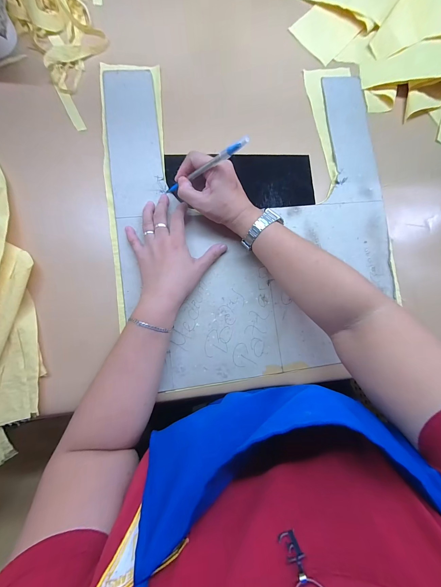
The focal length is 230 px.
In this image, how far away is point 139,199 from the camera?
359 mm

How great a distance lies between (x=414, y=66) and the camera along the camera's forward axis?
41.1 cm

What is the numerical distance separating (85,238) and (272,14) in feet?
1.695

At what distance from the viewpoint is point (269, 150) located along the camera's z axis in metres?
0.419

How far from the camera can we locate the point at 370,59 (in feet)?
1.395

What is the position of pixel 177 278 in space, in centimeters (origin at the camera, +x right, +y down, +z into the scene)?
(-5.8, -2.1, 32.1)

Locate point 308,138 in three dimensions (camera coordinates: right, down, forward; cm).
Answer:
(15.4, -27.2, 41.2)

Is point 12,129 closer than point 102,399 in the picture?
No

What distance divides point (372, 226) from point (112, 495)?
0.507 metres

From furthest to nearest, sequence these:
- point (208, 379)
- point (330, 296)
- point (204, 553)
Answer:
point (208, 379) > point (330, 296) > point (204, 553)

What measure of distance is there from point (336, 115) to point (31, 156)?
19.52 inches

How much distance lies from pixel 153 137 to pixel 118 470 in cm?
44.6

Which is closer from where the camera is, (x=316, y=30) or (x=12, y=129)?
(x=12, y=129)

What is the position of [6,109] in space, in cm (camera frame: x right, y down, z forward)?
(-31.2, -26.7, 34.3)

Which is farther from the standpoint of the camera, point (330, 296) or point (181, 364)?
point (181, 364)

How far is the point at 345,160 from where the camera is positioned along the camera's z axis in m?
0.404

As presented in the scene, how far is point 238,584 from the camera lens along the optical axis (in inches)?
5.12

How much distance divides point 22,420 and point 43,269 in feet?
0.651

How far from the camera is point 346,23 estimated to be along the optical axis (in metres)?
0.424

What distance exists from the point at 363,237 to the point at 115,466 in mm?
477

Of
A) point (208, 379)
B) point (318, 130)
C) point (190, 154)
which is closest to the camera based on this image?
point (190, 154)

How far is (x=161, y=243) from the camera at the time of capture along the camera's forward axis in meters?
0.329

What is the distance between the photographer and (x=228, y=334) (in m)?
0.358
